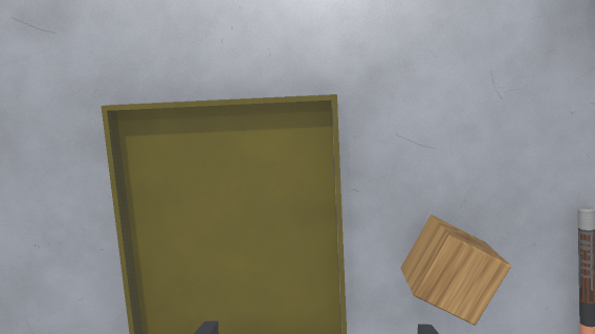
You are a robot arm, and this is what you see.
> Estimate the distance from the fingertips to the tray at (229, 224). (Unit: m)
around 0.14 metres
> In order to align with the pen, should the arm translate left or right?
right
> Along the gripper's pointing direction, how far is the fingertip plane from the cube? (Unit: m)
around 0.10 metres
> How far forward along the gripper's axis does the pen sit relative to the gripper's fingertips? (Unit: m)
around 0.13 metres
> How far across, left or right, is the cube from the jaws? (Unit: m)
0.07 metres right
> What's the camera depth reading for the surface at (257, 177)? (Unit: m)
around 0.27 metres
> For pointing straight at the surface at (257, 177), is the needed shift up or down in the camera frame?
up
